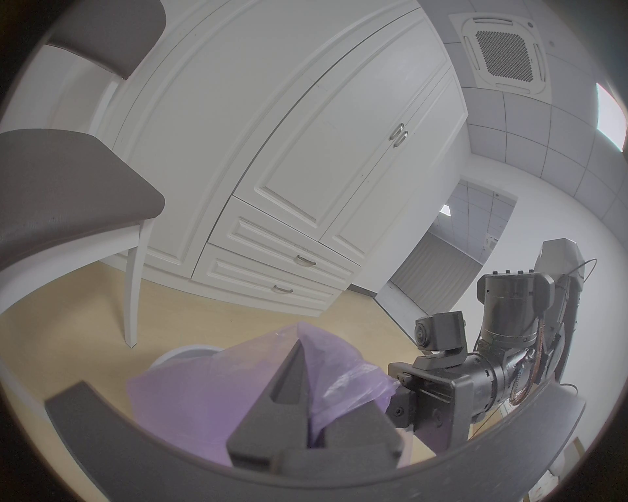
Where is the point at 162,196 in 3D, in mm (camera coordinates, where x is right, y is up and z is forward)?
(-264, 97, 226)

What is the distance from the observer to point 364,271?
2060 millimetres

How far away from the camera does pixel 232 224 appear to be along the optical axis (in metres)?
0.528

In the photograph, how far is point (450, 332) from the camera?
104mm

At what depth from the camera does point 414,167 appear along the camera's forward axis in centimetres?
75.4

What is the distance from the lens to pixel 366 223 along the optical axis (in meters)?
0.811

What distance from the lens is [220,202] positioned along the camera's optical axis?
0.477 m

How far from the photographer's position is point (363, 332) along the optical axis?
4.299 feet

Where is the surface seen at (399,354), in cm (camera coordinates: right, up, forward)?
(80.0, -95.4, 132.6)

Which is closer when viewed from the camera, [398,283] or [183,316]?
[183,316]

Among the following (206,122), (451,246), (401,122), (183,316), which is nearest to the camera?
(206,122)

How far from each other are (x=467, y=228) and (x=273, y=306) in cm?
546.5

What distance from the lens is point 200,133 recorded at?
0.349 meters

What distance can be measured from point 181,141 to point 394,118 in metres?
0.782

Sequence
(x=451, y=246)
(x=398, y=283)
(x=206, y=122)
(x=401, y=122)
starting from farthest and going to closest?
(x=398, y=283)
(x=451, y=246)
(x=401, y=122)
(x=206, y=122)

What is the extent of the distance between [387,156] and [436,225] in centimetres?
597.4

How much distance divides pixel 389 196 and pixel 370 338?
1.120 metres

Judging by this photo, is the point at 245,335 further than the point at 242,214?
Yes

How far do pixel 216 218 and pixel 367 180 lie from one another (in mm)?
607

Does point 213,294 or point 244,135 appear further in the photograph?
point 213,294

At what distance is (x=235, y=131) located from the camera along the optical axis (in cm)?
38.7

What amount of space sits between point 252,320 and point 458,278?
6.755m

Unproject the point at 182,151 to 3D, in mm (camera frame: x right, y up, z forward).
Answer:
(-362, 276, 349)
